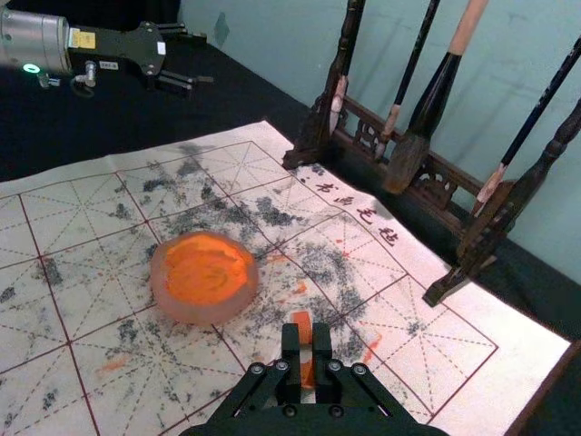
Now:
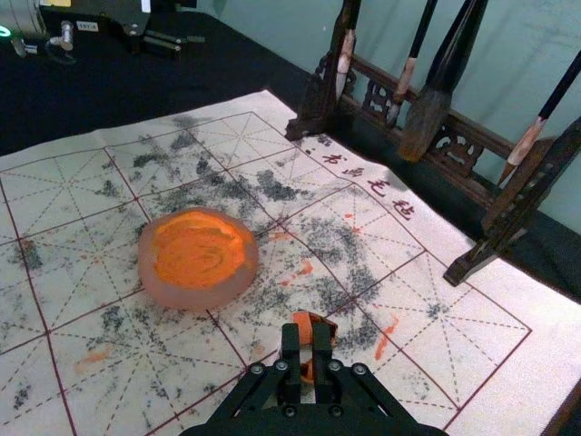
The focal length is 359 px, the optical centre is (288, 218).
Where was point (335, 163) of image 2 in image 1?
[327, 192]
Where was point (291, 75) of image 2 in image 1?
[288, 107]
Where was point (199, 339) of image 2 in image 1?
[205, 350]
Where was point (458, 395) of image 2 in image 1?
[433, 403]
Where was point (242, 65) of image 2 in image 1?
[242, 96]
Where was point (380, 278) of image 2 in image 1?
[367, 298]
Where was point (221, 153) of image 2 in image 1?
[223, 179]
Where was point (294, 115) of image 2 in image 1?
[291, 146]
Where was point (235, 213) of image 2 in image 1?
[237, 237]
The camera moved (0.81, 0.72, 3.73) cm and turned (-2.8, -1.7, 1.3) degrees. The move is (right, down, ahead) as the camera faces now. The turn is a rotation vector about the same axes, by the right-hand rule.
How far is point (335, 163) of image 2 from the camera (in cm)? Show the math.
Match in image 1: (327, 192)
Lens distortion: small
With the camera's turn undone = (327, 192) rotated by (2.8, 1.7, -1.3) degrees = (337, 173)
Shift in y = 173 - 163 = 10 px
Pixels from centre = 173 - 218 = -45 px
Depth = (focal length * move down - pixels from centre * move ahead) / shift = (359 * 0.72 - (-45) * 3.73) / 10 = (258.48 - (-167.85)) / 10 = 426.33 / 10 = 42.6 cm
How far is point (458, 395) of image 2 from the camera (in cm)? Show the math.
Match in image 1: (433, 403)
Lens distortion: small
With the camera's turn undone = (433, 403) rotated by (2.8, 1.7, -1.3) degrees = (446, 380)
Shift in y = 380 - 395 = -15 px
Pixels from centre = 380 - 218 = 162 px
Depth = (focal length * move down - pixels from centre * move ahead) / shift = (359 * 0.72 - 162 * 3.73) / (-15) = (258.48 - 604.26) / (-15) = -345.78 / (-15) = 23.1 cm
